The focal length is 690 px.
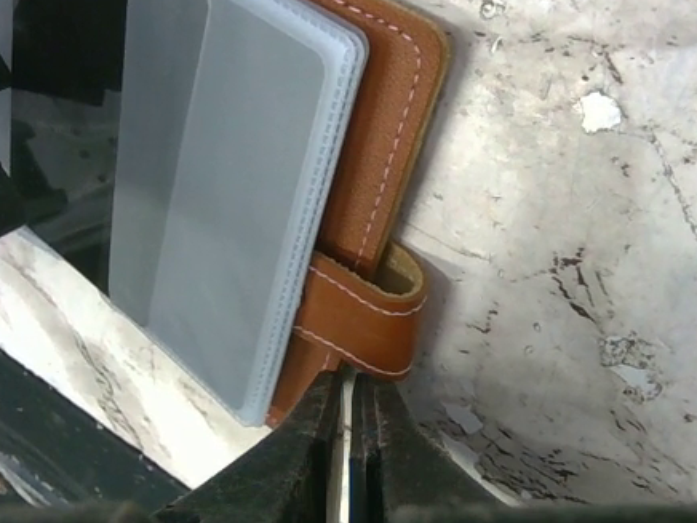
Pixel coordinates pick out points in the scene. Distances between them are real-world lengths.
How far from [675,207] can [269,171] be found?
68 mm

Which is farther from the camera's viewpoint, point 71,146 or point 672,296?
point 71,146

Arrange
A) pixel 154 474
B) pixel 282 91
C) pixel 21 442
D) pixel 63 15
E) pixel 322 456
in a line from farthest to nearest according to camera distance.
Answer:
pixel 21 442, pixel 154 474, pixel 63 15, pixel 282 91, pixel 322 456

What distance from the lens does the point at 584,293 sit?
115 millimetres

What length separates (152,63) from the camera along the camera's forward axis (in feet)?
0.449

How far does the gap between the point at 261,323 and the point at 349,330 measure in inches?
0.83

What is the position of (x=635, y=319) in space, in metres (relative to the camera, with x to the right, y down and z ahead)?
(0.047, 0.009, 0.111)

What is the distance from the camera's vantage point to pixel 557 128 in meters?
0.108

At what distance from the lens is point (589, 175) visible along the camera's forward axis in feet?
0.352

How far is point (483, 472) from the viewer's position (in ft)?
0.468

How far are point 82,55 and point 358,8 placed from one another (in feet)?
0.221

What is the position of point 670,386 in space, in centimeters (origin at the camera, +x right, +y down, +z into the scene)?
(5.4, 2.1, 11.2)

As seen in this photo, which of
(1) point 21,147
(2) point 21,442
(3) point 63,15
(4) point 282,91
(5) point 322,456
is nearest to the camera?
(5) point 322,456

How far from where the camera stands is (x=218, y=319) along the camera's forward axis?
152mm

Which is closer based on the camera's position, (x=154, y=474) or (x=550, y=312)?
(x=550, y=312)

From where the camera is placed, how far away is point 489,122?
0.114 metres

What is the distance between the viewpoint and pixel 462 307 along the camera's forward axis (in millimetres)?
130

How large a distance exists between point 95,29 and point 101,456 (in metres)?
0.157

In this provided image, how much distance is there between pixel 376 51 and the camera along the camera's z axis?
113 mm

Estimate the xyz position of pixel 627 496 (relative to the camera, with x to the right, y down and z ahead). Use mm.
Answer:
(52, 44, 125)

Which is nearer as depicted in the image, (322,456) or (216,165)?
(322,456)

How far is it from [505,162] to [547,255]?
1.7 cm

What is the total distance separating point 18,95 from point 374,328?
0.338 ft
